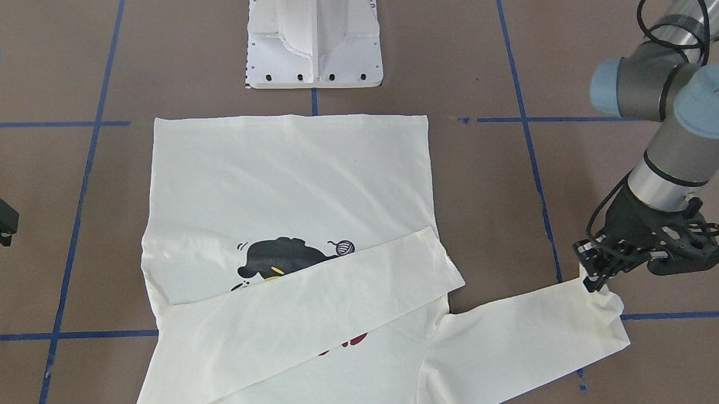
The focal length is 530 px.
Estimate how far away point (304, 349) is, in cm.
81.1
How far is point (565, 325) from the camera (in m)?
0.852
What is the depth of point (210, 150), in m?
0.960
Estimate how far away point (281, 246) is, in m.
0.879
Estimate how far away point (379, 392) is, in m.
0.793
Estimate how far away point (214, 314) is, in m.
0.822
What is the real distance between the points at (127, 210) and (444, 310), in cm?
55.2
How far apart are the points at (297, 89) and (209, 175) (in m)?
0.247
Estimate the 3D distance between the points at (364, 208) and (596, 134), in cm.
47.7
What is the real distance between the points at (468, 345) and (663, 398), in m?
0.303
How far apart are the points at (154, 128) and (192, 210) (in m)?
0.187
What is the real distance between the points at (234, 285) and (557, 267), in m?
0.534
